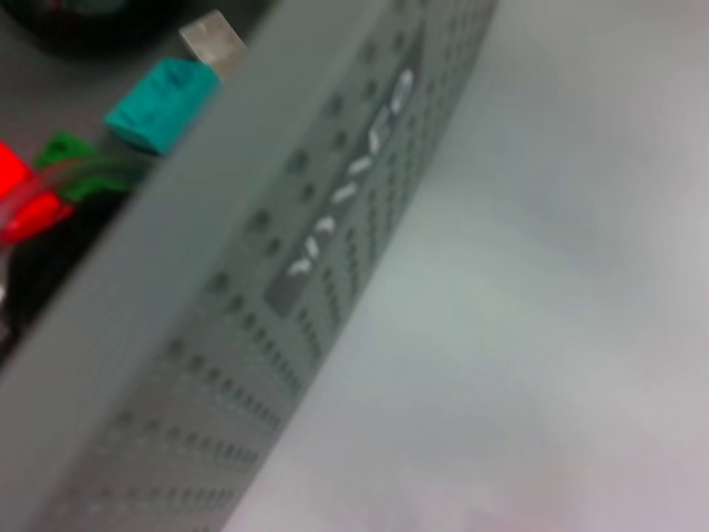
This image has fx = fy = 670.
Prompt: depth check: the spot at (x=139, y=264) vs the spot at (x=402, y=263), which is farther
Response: the spot at (x=402, y=263)

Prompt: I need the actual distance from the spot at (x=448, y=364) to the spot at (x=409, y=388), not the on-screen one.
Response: 1.5 centimeters

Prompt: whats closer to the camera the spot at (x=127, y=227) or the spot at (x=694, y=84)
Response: the spot at (x=127, y=227)

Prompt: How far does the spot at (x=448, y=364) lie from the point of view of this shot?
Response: 21.5 centimeters

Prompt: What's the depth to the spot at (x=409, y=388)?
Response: 21.3 centimeters

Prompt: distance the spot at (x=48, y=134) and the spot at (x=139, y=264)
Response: 20.8 centimeters

